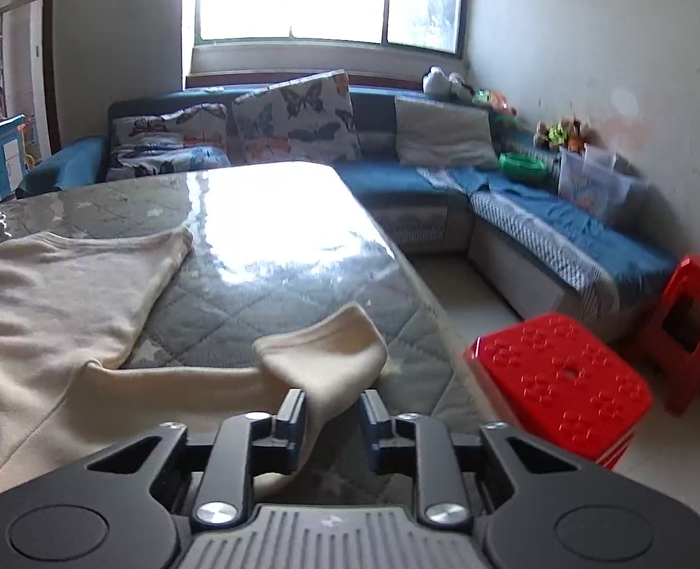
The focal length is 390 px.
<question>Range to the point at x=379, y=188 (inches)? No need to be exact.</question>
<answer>63 in</answer>
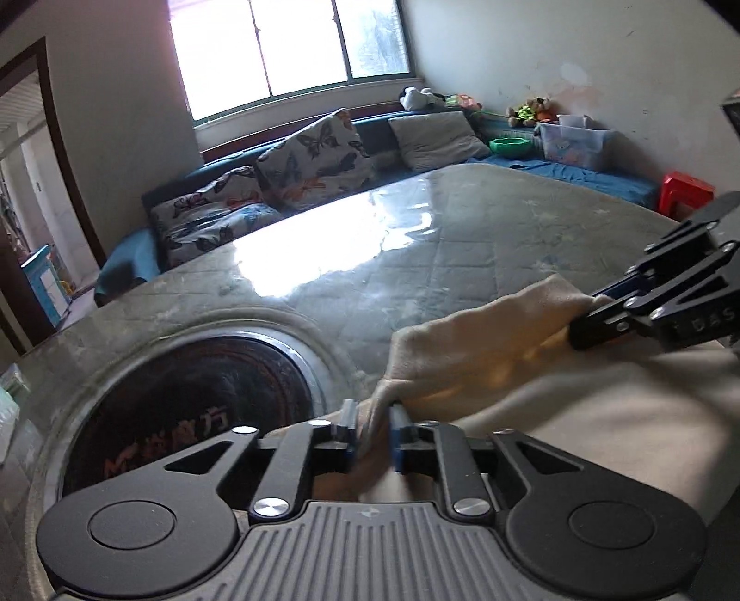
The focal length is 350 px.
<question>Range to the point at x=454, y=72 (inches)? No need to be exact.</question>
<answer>88 in</answer>
